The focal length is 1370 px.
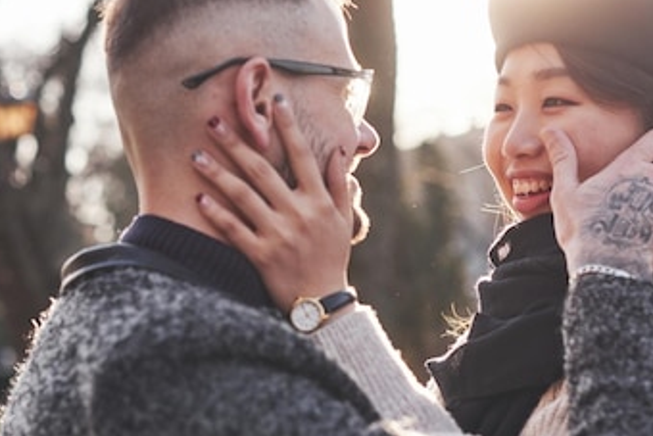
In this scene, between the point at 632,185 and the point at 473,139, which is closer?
the point at 632,185

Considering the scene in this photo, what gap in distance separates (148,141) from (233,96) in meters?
0.14

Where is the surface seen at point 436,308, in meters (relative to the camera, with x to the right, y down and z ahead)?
(1.99, 1.62, 24.66)

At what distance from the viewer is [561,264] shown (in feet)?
6.96

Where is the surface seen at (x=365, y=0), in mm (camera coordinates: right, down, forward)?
(185, -1021, 6488)

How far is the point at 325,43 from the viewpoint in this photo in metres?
1.91

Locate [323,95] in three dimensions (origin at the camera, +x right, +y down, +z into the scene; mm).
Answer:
(-4, -169, 1896)

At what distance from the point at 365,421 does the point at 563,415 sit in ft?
1.18

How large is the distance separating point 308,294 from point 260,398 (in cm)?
32

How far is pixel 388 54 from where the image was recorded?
21.2 ft

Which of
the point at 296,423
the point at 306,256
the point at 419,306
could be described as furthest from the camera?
the point at 419,306

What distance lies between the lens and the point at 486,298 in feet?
7.42

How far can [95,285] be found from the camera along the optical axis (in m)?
1.73

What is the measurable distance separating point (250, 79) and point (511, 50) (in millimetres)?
648

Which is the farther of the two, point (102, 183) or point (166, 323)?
point (102, 183)

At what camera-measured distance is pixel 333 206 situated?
1.85 m

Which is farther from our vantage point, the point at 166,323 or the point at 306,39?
the point at 306,39

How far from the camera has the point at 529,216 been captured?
7.61 feet

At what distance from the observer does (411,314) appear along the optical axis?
11.6m

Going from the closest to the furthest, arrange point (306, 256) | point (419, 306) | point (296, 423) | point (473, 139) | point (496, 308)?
1. point (296, 423)
2. point (306, 256)
3. point (496, 308)
4. point (419, 306)
5. point (473, 139)

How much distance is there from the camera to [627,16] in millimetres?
2137

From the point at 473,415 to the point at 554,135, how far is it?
0.45m

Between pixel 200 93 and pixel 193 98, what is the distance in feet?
0.04
